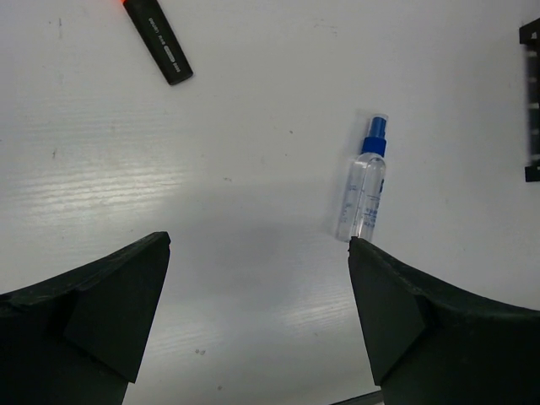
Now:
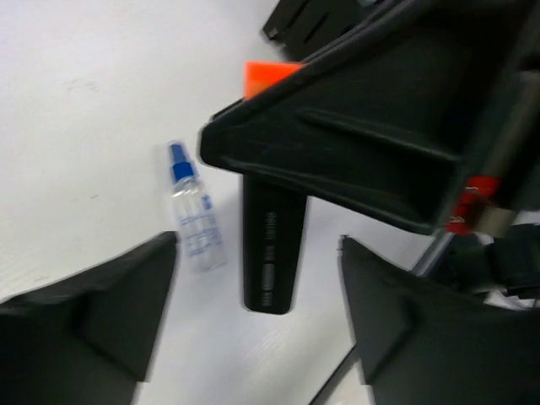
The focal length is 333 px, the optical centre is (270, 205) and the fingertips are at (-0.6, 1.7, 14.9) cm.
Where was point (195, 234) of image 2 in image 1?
[354, 205]
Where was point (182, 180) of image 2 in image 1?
[369, 155]
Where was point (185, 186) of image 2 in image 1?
[369, 161]
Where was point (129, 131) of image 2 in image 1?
[345, 86]
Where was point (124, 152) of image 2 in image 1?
[333, 103]
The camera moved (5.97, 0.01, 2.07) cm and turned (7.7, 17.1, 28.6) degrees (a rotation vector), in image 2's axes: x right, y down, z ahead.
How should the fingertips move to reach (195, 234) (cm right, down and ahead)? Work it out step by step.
Same point in image 1: (354, 205)
Lens distortion: small
With the camera's turn undone = (354, 205) rotated by (-7.7, -17.1, -28.6) degrees = (258, 233)
Shift in x = 258 - 195 = 63 px
Pixels from centre = 258 - 270 = -12 px
Depth = (focal length × move right - pixels from centre × move ahead) / shift = (333 × 5.97 - (-12) × 2.07) / 63 = (1988.01 - (-24.84)) / 63 = 2012.85 / 63 = 31.9 cm
Right of the camera = (x - centre x) × depth / focal length = (195 - 270) × 31.9 / 333 = -7.2 cm
Down from the camera = (y - centre y) × depth / focal length = (234 - 205) × 31.9 / 333 = 2.8 cm
From the fingertips = (right, down, depth) - fingertips = (-7.2, 2.8, 31.9) - (-0.6, 1.7, 14.9) = (-6.6, 1.1, 17.0) cm
Would closing now pinch that exact spot? no
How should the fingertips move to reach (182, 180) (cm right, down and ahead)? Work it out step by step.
Same point in image 1: (369, 155)
Lens distortion: small
With the camera's turn undone = (369, 155) rotated by (-7.7, -17.1, -28.6) degrees = (247, 184)
Shift in x = 247 - 182 = 65 px
Pixels from centre = 247 - 270 = -23 px
Depth = (focal length × move right - pixels from centre × move ahead) / shift = (333 × 5.97 - (-23) × 2.07) / 65 = (1988.01 - (-47.61)) / 65 = 2035.62 / 65 = 31.3 cm
Right of the camera = (x - centre x) × depth / focal length = (182 - 270) × 31.3 / 333 = -8.3 cm
Down from the camera = (y - centre y) × depth / focal length = (180 - 205) × 31.3 / 333 = -2.3 cm
From the fingertips = (right, down, depth) - fingertips = (-8.3, -2.3, 31.3) - (-0.6, 1.7, 14.9) = (-7.7, -4.0, 16.4) cm
Would closing now pinch that exact spot? no
